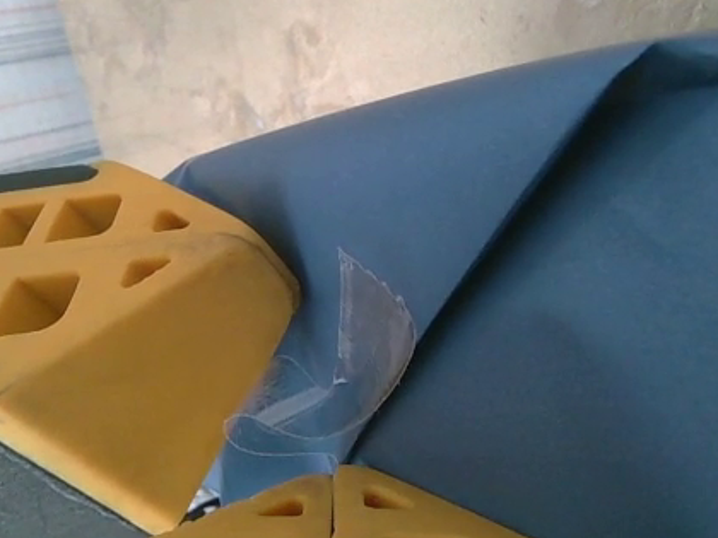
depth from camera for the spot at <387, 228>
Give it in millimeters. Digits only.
82
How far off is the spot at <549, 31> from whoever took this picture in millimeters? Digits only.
221
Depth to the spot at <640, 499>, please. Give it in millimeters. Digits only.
69
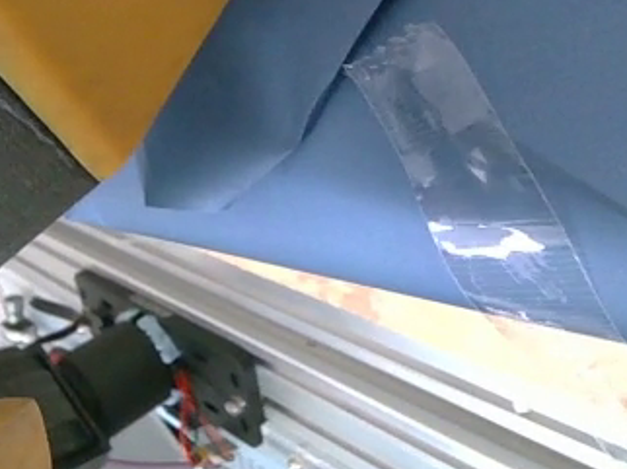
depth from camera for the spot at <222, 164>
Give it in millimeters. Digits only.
111
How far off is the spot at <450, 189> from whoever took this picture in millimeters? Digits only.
85
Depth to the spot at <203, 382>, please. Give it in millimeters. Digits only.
502
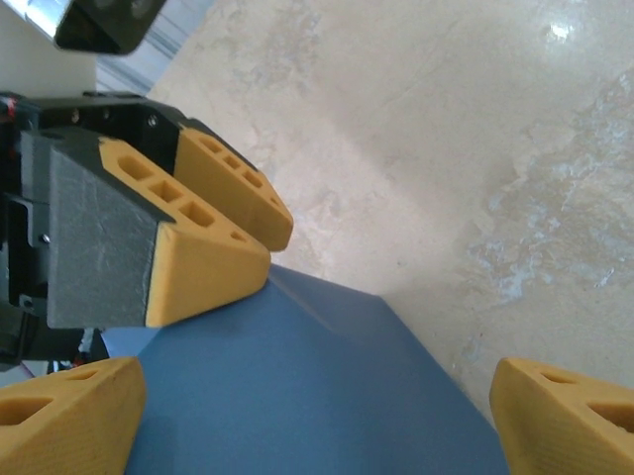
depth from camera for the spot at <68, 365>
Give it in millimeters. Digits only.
444
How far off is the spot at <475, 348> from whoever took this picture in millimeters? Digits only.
222
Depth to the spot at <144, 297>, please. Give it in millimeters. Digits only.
112
